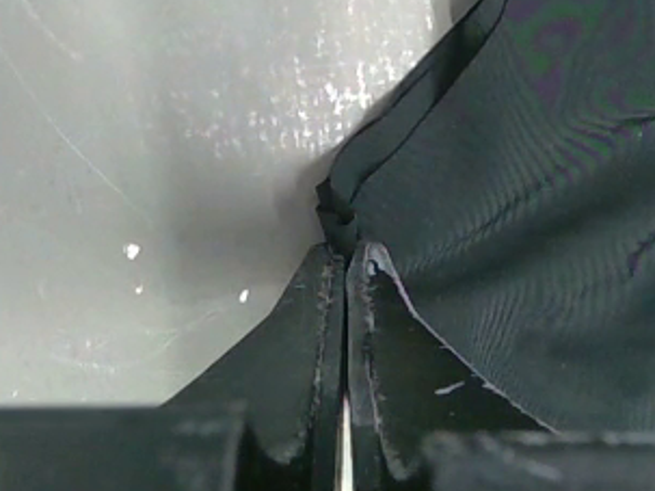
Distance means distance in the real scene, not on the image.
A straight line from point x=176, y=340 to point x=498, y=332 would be 6 cm long.
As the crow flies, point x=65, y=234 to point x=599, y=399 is 11 cm.
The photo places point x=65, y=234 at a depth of 14 cm.
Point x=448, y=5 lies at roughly 15 cm from the camera.
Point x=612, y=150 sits 16 cm from the camera.
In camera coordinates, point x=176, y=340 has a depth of 15 cm.
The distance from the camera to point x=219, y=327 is 15 cm.
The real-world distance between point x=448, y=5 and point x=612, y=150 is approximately 4 cm.
